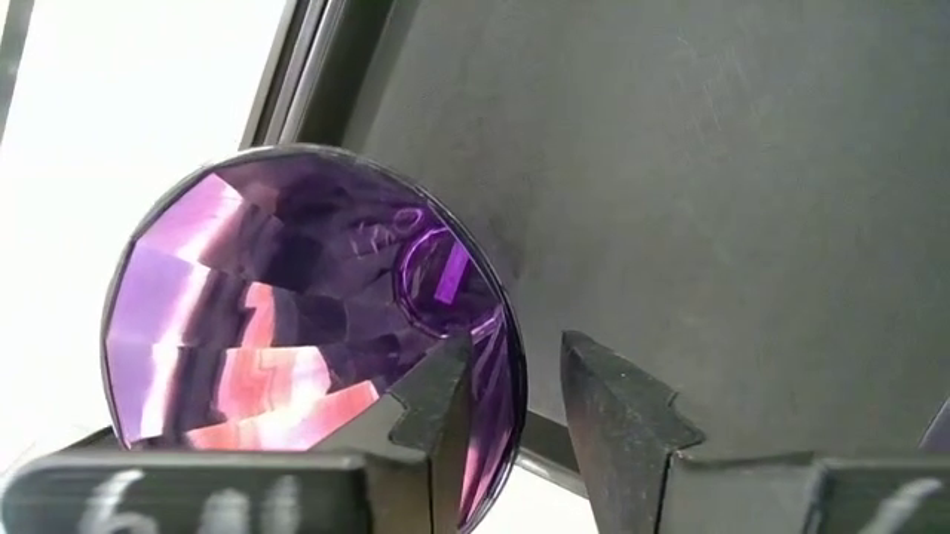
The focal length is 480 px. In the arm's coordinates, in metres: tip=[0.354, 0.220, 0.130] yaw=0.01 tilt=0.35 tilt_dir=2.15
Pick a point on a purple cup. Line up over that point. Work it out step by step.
Purple cup: at (291, 349)
Spot straight below the gripper: (551, 296)
Offset right in the image ≈ -0.064 m
Offset up in the image ≈ -0.003 m
Image right, in the arm's axes = (cos(yaw), sin(yaw)) = (cos(0.01), sin(0.01)) = (1.000, 0.010)
Image up, in the arm's axes = (-sin(yaw), cos(yaw)) = (-0.010, 1.000)
Move = offset right · image right + offset up · image up = -0.064 · (1.000, 0.010) + (-0.003) · (-0.010, 1.000) = (-0.064, -0.004) m
New position = tip + move = (0.354, 0.220) + (-0.064, -0.004) = (0.290, 0.216) m
Length of the move = √((-0.064)² + (-0.004)²) = 0.064 m
Lined up before the move (within 0.02 m)? 0.064 ≥ 0.02, so no
